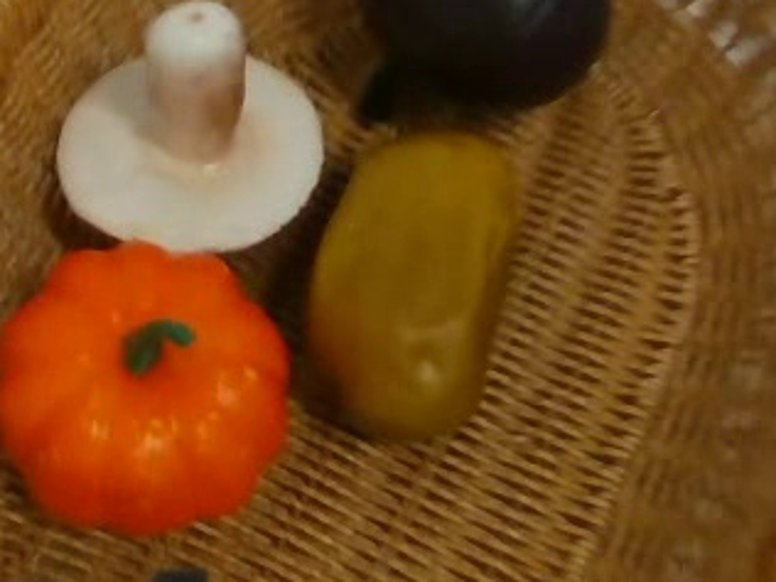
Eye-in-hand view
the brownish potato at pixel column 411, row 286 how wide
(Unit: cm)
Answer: roughly 5.4 centimetres
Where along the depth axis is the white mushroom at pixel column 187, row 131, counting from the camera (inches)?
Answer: roughly 16.6 inches
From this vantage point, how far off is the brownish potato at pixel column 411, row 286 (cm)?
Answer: roughly 40.9 centimetres
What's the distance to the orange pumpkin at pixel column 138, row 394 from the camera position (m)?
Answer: roughly 0.393 metres
